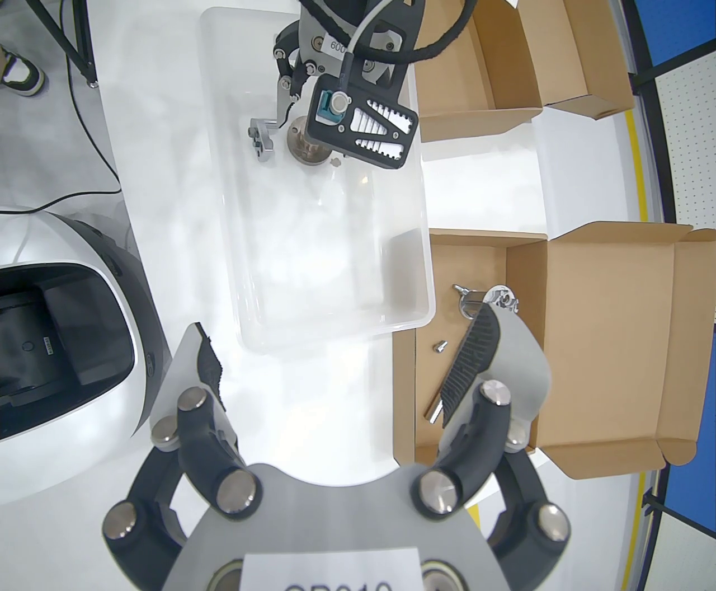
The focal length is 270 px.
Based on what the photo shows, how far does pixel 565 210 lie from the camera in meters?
1.108

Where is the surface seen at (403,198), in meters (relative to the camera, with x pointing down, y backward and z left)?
(-0.100, -0.291, -0.058)

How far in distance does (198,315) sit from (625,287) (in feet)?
1.914

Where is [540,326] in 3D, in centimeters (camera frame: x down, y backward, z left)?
(5.2, -37.3, -27.5)

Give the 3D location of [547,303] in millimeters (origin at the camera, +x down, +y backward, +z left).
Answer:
(17, -365, -280)

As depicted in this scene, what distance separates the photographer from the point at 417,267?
11.34 inches

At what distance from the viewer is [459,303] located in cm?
40.3

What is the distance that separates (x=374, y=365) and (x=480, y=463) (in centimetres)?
31.9

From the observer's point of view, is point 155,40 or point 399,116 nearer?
point 399,116

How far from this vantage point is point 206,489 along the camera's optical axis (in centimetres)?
6.0

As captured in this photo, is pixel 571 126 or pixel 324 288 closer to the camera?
pixel 324 288

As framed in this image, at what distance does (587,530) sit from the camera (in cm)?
127.5

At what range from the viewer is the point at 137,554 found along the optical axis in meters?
0.054

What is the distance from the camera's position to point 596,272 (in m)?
0.364

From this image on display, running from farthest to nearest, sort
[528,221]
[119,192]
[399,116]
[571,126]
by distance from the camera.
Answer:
[571,126], [119,192], [528,221], [399,116]

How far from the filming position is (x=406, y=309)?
31.5 centimetres

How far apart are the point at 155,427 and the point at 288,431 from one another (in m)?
0.308

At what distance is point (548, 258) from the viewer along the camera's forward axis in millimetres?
362

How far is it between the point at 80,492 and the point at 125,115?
1.068 metres

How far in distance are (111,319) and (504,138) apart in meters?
0.831

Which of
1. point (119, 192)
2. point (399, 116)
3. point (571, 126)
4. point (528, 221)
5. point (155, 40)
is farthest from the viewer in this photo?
point (571, 126)

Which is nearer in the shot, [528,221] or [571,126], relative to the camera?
[528,221]

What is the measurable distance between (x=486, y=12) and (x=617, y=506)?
2298 millimetres
